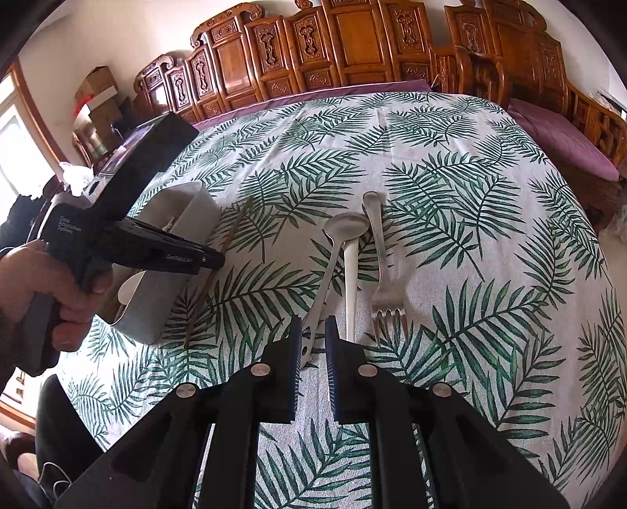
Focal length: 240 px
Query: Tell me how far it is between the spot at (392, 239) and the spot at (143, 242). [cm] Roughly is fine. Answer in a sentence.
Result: The distance of the spot at (392, 239) from the spot at (143, 242) is about 20 cm.
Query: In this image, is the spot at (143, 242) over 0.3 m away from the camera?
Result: no
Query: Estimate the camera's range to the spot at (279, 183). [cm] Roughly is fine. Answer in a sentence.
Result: The spot at (279, 183) has a depth from the camera of 31 cm.
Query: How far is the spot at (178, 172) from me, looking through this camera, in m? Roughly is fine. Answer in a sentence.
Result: In this image, the depth of the spot at (178, 172) is roughly 0.47 m.
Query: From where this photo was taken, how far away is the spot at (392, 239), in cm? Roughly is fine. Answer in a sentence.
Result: In camera coordinates, the spot at (392, 239) has a depth of 21 cm.
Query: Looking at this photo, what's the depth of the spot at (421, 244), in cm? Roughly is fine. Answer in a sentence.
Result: Measured from the camera, the spot at (421, 244) is 20 cm away.
